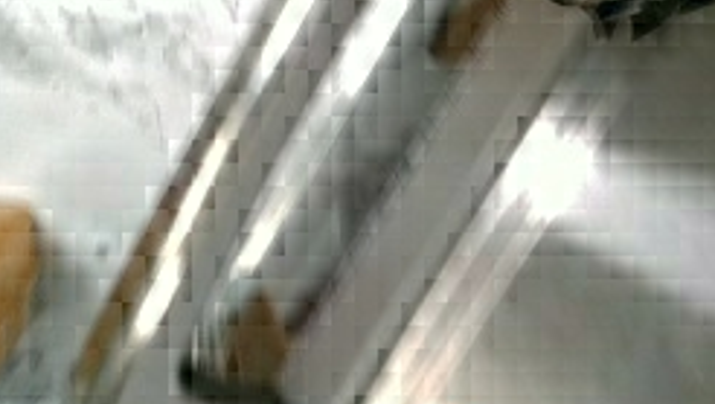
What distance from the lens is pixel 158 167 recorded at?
1.358 ft

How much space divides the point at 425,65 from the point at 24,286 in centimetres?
19.1

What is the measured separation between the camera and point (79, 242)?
16.61 inches

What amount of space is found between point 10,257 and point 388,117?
0.533 feet

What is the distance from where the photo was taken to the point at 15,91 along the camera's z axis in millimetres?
402

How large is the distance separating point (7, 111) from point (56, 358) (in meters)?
0.115

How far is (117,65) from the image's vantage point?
1.314 ft

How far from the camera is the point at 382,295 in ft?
0.752

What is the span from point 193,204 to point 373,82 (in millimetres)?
168

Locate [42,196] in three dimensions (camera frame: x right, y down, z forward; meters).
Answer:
(-0.137, -0.003, 0.415)

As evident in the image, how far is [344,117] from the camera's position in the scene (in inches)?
14.32

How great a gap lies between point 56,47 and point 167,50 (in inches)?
1.75

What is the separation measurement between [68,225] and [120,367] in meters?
0.220

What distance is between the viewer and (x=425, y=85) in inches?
13.86

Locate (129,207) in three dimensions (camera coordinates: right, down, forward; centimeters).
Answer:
(-10.1, 0.2, 41.8)

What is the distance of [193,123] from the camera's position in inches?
16.10

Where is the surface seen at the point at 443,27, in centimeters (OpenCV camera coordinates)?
(3.3, -6.8, 34.8)

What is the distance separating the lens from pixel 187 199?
203 mm
